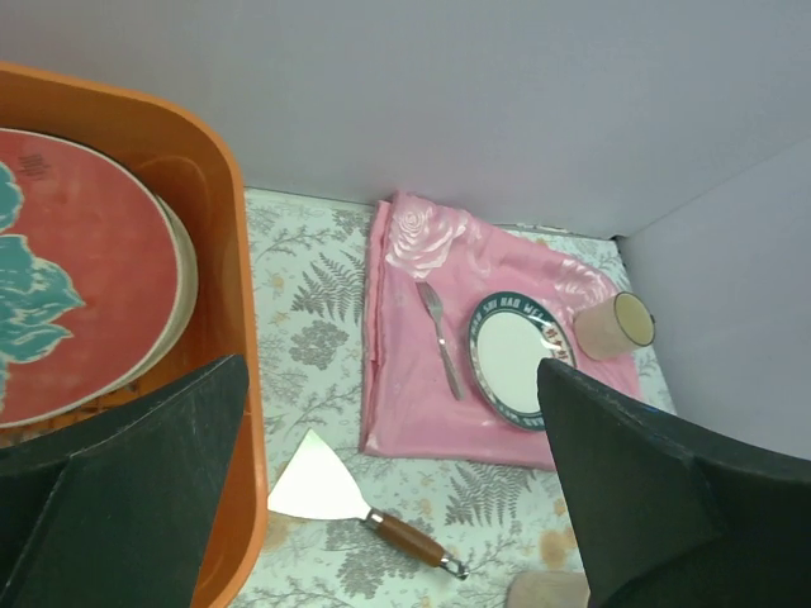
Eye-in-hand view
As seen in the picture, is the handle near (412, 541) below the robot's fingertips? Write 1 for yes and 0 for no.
1.
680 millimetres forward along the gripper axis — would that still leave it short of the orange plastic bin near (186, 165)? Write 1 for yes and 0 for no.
0
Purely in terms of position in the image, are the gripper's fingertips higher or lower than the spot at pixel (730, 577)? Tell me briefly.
In the image, the gripper's fingertips appear higher than the spot at pixel (730, 577).
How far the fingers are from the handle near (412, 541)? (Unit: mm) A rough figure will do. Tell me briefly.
423 millimetres from the fingertips.
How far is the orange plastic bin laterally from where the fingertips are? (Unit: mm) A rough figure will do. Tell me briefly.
From here, 181 millimetres to the left.
